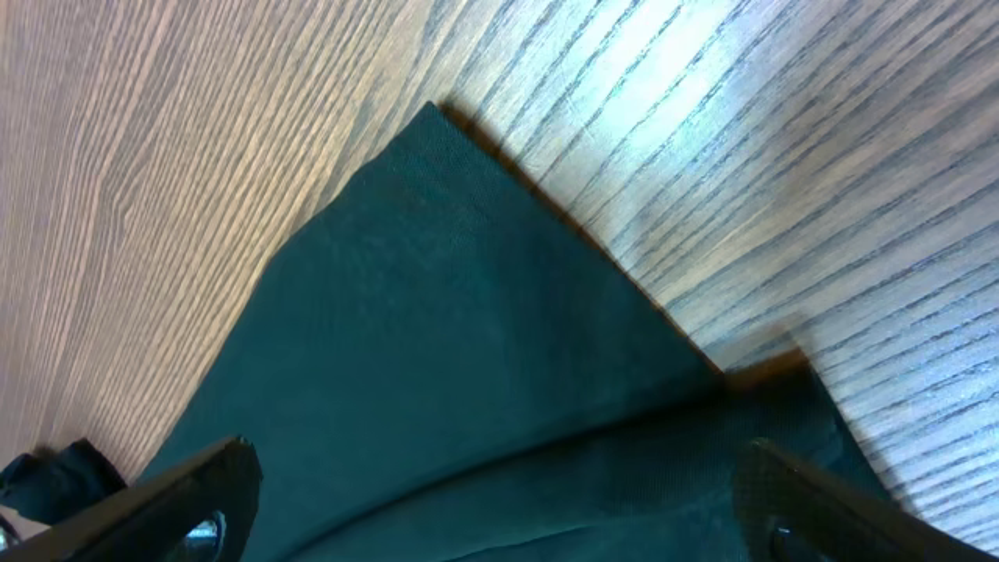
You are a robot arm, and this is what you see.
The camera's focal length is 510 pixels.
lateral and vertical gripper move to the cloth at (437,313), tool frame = 0.02 m left and 0.02 m down
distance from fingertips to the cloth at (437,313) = 0.10 m
